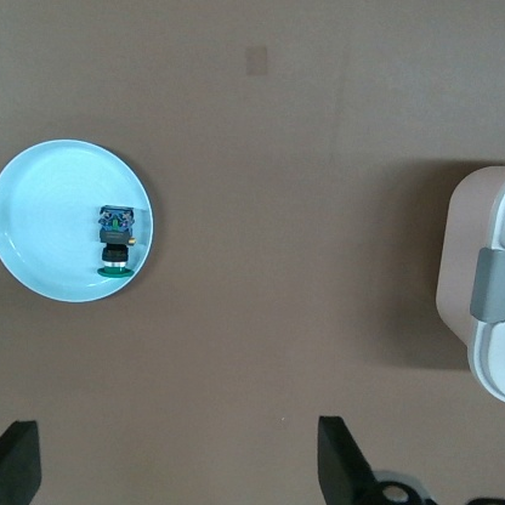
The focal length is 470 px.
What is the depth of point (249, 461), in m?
0.62
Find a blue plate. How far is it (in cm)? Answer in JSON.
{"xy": [50, 193], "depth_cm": 53.7}
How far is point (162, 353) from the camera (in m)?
0.58
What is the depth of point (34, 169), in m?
0.53
